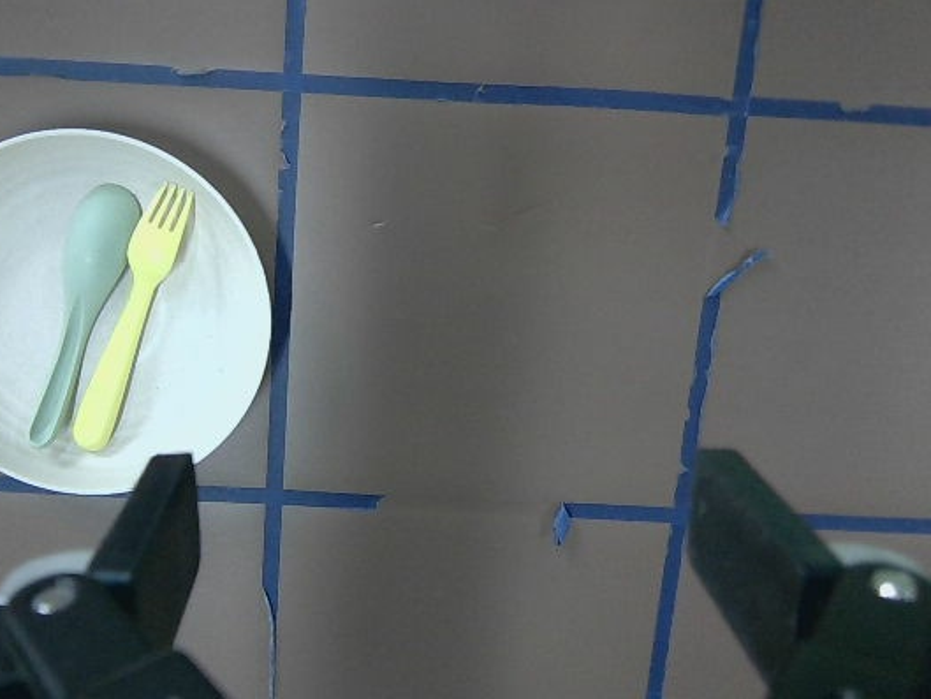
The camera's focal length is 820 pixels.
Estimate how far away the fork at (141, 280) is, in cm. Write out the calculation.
True size ≈ 15.5 cm
Opposite edges: (82, 446), (175, 186)
Size in pixels = √((175 - 82)² + (446 - 186)²) = 276 px
Depth = focal length · true size / size in pixels = 820 · 15.5 / 276 = 46.1 cm
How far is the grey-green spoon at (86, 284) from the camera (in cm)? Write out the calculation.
True size ≈ 15.1 cm
Opposite edges: (42, 445), (114, 186)
Size in pixels = √((114 - 42)² + (445 - 186)²) = 269 px
Depth = focal length · true size / size in pixels = 820 · 15.1 / 269 = 46.0 cm
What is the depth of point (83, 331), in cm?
45.5
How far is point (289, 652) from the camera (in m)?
0.504
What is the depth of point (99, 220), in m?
0.440
